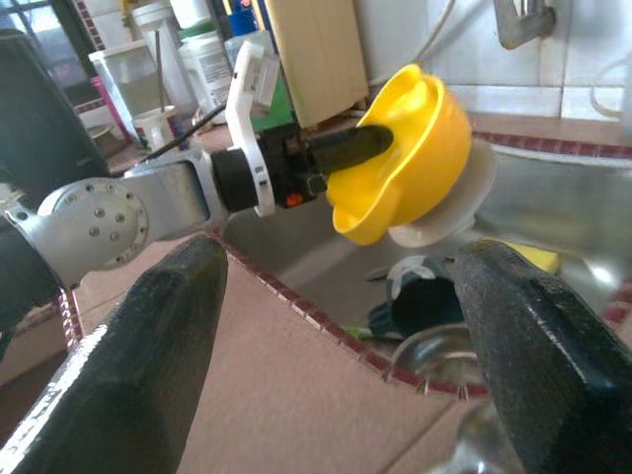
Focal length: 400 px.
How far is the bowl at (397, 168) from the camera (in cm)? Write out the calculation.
Actual size ≈ 10.5 cm
Endpoints: (354, 241), (445, 88)
Apparent size = √((445 - 354)² + (241 - 88)²) = 178 px
Depth = focal length · actual size / apparent size = 400 · 10.5 / 178 = 23.6 cm
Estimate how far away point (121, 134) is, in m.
0.916
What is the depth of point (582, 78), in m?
0.440
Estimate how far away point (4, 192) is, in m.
0.644
